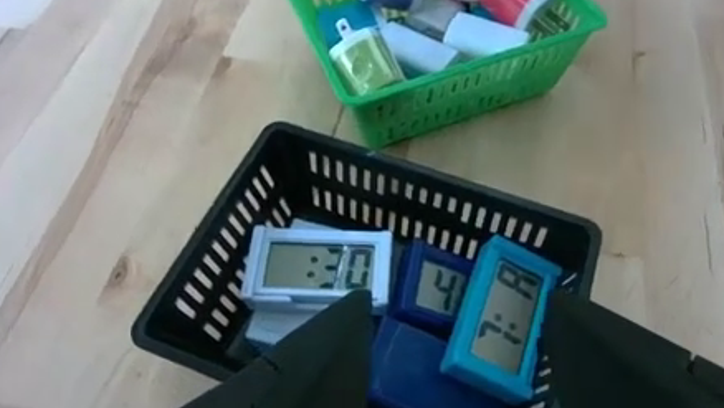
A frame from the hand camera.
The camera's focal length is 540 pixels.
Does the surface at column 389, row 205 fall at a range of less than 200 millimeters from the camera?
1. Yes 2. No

2.

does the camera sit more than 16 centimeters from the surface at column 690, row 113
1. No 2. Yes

2.

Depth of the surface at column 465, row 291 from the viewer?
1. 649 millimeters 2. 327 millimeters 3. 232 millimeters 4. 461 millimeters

3.

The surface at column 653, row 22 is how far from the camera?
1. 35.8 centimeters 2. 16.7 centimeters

1.

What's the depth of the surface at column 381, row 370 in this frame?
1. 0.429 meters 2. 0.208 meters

2.

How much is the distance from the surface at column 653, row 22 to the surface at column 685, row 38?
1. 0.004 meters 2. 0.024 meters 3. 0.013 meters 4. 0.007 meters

2.

